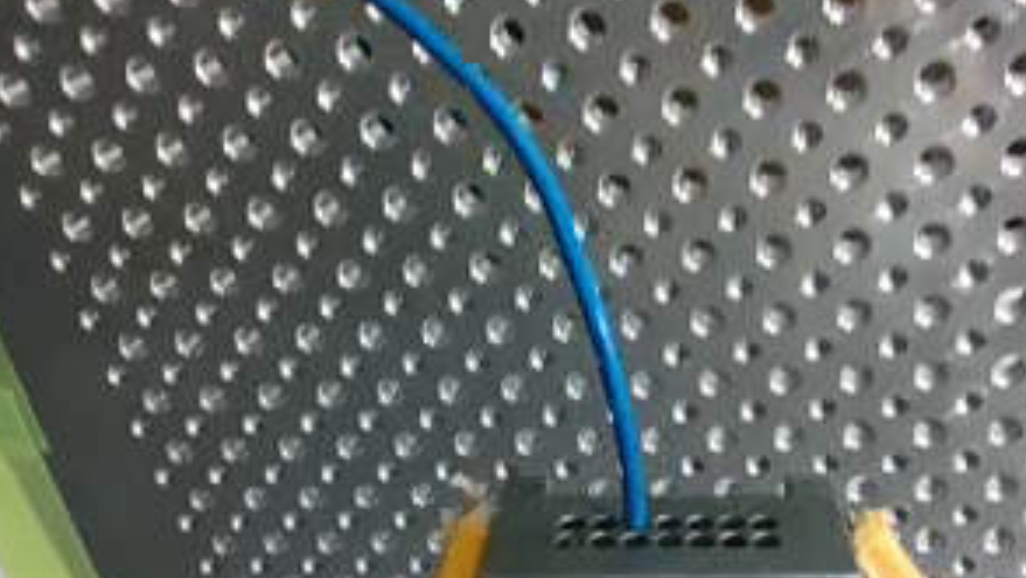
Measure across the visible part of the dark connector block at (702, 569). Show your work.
Real span ≈ 4.0 cm
Endpoints: (481, 569), (856, 569)
Span in the image = 856 - 481 = 375 px
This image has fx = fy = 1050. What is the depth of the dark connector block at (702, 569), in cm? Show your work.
Depth = focal length × real span / span in the image = 1050 × 4.0 / 375 = 11.2 cm
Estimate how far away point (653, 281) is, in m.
0.29
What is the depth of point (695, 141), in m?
0.26
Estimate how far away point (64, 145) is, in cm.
29.2
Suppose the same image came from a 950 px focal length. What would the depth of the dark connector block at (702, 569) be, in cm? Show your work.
Depth = focal length × real span / span in the image = 950 × 4.0 / 375 = 10.1 cm
